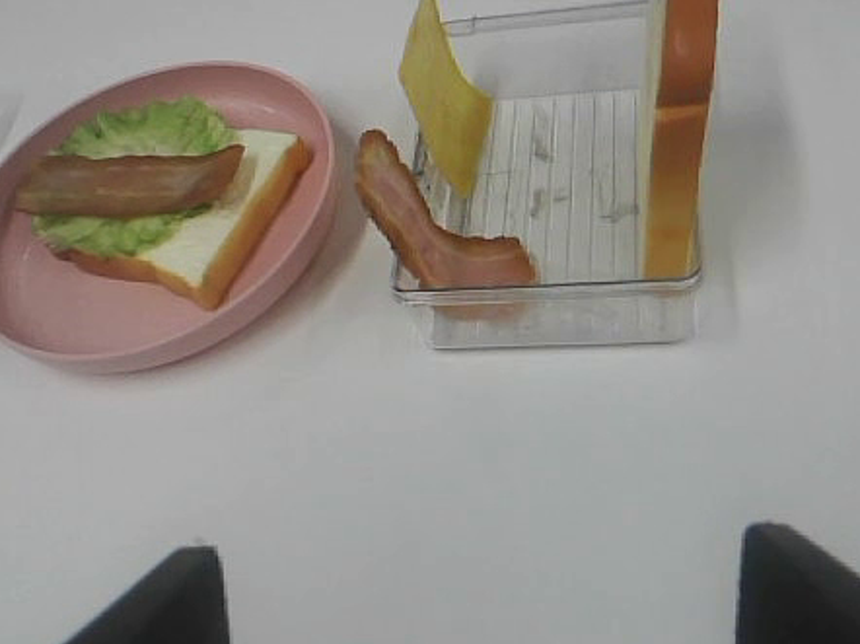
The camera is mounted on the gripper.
If this photo were printed on thin paper and viewed from the printed side, on which side would the sandwich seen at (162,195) be: left or right?
left
If the orange crust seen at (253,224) were dragged vertically to the bottom of the photo, would the bottom-left quarter contain it?
yes
